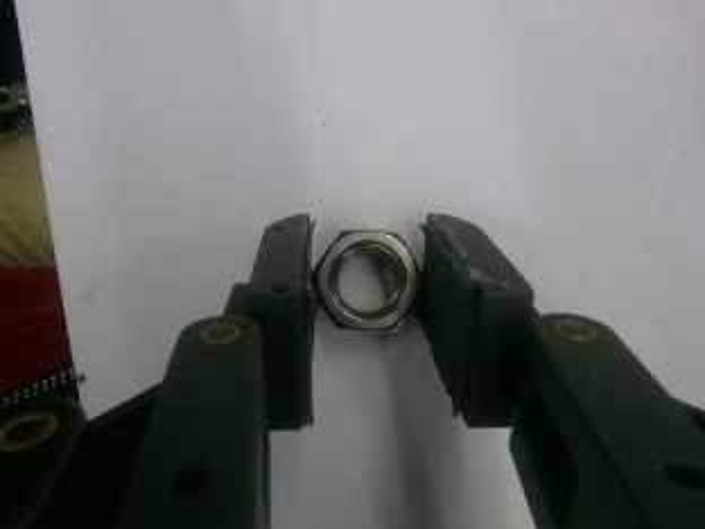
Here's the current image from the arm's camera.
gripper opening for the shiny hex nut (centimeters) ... 1.8
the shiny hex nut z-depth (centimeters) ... 8.9
